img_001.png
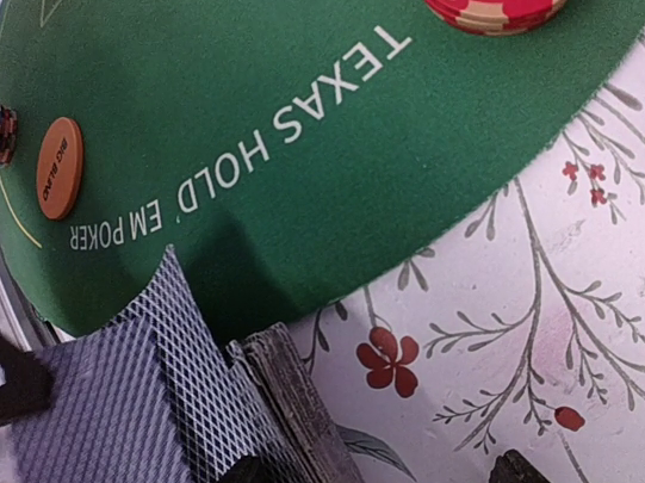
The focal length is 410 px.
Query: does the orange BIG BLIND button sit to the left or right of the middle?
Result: left
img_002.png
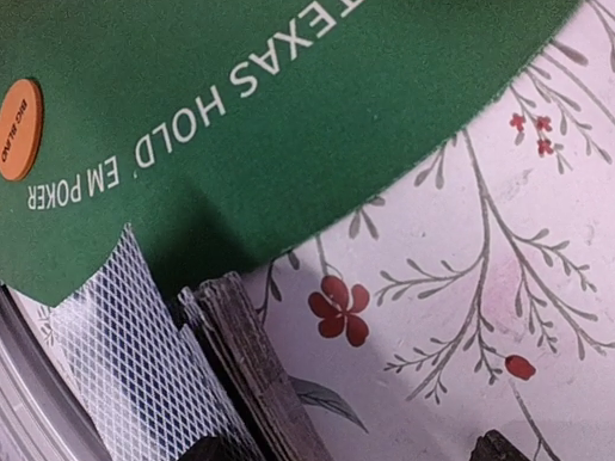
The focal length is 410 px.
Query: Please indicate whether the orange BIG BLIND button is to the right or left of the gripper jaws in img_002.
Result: left
